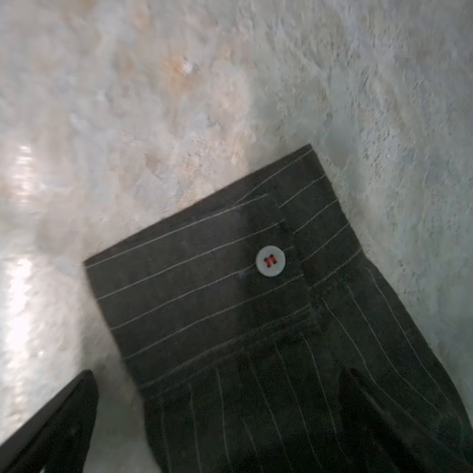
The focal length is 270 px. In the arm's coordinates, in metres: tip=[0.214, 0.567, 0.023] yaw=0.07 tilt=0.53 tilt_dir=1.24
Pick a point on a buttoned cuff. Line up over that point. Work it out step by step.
Buttoned cuff: pixel (196, 295)
Spot straight below the gripper: (204, 371)
Offset right in the image: about -0.003 m
Offset up in the image: about 0.028 m
Image right, in the arm's axes = (cos(yaw), sin(yaw)) = (cos(0.07), sin(0.07)) = (0.998, 0.070)
Image up, in the arm's axes = (-sin(yaw), cos(yaw)) = (-0.070, 0.998)
Move = offset right * image right + offset up * image up = -0.003 * (0.998, 0.070) + 0.028 * (-0.070, 0.998) = (-0.005, 0.028) m
New position = tip + move = (0.214, 0.567) + (-0.005, 0.028) = (0.209, 0.595) m
Length of the move = sqrt((-0.005)^2 + 0.028^2) = 0.028 m
Already lined up (within 0.02 m)? 0.028 >= 0.02, so no
